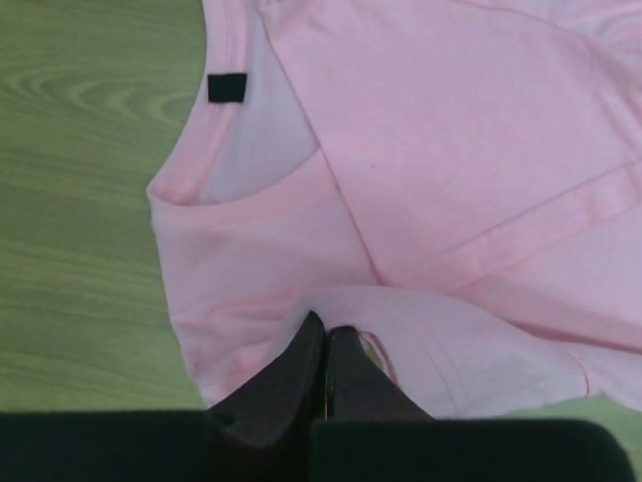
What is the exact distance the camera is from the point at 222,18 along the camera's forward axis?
0.287 metres

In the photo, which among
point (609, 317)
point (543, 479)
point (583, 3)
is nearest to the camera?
point (543, 479)

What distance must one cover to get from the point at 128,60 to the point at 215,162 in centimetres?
7.2

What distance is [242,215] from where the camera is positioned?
29.8 centimetres

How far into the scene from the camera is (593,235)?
0.297 m

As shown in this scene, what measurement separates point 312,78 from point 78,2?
0.133 m

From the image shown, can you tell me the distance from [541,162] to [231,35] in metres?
0.186

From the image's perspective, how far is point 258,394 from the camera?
86 millimetres

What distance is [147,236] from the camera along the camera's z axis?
305mm

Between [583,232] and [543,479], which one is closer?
[543,479]

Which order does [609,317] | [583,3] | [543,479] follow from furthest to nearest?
[609,317], [583,3], [543,479]

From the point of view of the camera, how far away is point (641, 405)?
0.305m

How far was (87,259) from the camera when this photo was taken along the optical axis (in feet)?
1.010

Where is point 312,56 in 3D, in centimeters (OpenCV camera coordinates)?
(-0.4, -10.0, 28.8)

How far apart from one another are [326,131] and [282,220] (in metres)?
0.056

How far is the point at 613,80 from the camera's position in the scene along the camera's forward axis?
0.282 meters

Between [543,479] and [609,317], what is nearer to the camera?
[543,479]

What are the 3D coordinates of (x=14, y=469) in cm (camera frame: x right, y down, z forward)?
(-1.9, 1.4, 3.3)

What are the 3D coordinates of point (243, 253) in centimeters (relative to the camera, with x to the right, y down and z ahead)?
(-4.4, 0.7, 30.2)

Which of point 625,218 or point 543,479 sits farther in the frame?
point 625,218

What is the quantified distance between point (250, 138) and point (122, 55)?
83mm

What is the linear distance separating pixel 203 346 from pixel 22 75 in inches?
7.11

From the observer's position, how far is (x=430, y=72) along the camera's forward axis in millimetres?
288
